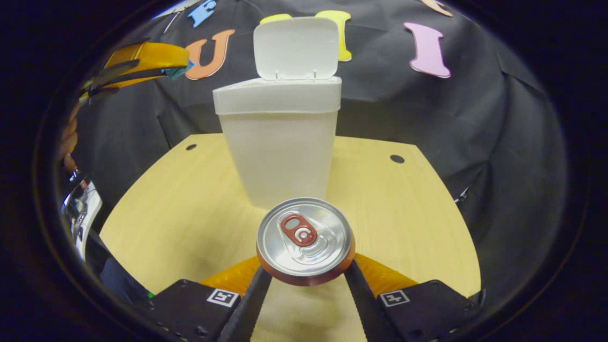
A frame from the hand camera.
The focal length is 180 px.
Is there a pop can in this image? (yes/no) yes
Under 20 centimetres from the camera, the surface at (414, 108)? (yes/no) no
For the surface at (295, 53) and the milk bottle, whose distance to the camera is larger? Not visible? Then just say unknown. unknown
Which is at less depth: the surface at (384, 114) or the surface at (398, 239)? surface at (398, 239)
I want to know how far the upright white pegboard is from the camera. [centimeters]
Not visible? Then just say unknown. unknown
